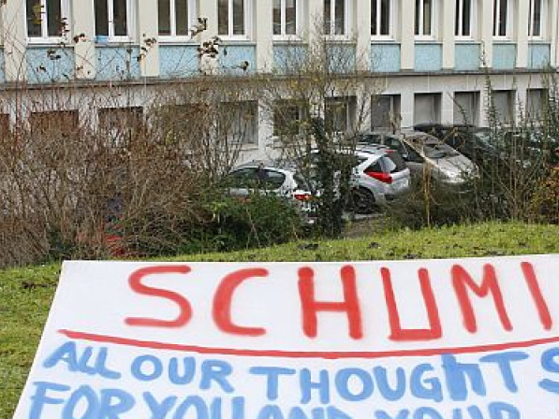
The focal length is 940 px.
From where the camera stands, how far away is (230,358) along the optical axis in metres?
3.12

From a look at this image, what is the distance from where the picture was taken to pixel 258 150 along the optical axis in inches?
661

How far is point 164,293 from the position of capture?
131 inches

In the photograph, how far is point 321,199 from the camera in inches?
543

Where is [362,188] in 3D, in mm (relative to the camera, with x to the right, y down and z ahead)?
(1412, -357, 15917)

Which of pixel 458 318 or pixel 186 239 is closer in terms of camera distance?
pixel 458 318

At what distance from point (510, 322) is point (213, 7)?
22368mm

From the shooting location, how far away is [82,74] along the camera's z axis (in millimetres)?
19446

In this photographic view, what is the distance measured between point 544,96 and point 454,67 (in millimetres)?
17840

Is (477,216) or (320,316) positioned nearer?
(320,316)

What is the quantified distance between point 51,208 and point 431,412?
313 inches

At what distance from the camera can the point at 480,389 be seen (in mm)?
3072

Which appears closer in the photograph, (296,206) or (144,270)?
(144,270)

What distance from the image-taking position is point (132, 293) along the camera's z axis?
10.9 ft

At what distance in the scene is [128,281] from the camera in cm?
336

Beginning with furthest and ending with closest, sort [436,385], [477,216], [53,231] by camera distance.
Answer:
[477,216] > [53,231] > [436,385]

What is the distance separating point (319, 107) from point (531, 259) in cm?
1146

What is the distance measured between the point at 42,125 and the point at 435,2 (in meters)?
21.9

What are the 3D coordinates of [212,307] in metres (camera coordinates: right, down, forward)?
(-0.24, 0.34, 3.29)

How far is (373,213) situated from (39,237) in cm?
592

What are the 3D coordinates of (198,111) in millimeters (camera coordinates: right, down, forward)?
(-1089, -1324, 12730)

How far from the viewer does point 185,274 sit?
11.2 feet

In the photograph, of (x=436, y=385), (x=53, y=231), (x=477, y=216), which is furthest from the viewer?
(x=477, y=216)
